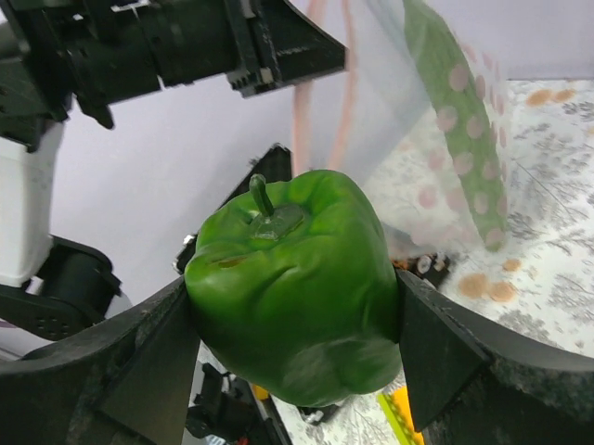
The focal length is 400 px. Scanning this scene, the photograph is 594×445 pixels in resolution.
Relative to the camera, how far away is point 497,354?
0.070 m

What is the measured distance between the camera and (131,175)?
0.774 metres

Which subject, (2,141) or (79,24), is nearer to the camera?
(79,24)

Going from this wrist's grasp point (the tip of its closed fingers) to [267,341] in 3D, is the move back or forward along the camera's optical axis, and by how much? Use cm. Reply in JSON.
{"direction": "back", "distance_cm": 3.3}

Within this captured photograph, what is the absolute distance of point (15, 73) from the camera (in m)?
0.249

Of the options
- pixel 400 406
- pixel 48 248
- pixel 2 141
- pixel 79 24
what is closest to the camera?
pixel 79 24

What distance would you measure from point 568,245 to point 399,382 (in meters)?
0.266

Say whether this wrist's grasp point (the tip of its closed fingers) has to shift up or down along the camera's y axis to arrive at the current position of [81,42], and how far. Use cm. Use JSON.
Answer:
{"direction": "up", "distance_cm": 13.3}

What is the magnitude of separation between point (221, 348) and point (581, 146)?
23.79 inches

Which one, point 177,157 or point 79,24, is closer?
point 79,24

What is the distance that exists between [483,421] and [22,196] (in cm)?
36.8

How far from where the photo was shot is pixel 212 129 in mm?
802

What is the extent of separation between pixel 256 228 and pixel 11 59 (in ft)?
0.736

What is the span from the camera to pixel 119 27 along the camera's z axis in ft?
0.840

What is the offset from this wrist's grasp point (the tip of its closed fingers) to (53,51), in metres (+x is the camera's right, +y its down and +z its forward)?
(-0.153, -0.127, 0.103)

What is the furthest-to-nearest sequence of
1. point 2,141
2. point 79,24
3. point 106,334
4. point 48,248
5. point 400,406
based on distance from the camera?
point 400,406
point 48,248
point 2,141
point 79,24
point 106,334

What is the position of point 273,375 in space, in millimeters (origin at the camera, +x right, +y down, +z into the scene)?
(-7, 48, 126)

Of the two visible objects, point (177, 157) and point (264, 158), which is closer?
point (264, 158)

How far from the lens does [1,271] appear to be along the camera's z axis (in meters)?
0.379

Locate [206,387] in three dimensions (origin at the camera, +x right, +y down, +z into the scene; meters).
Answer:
(-0.134, 0.244, 0.590)

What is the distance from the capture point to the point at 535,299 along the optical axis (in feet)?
1.505

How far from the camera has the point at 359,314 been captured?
117 millimetres

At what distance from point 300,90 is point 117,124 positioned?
51.7 centimetres

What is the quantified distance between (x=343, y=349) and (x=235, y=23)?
23.3 centimetres

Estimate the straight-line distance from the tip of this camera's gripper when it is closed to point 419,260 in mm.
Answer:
473

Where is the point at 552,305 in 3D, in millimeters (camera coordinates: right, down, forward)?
(287, 93, 442)

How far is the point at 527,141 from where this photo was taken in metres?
0.614
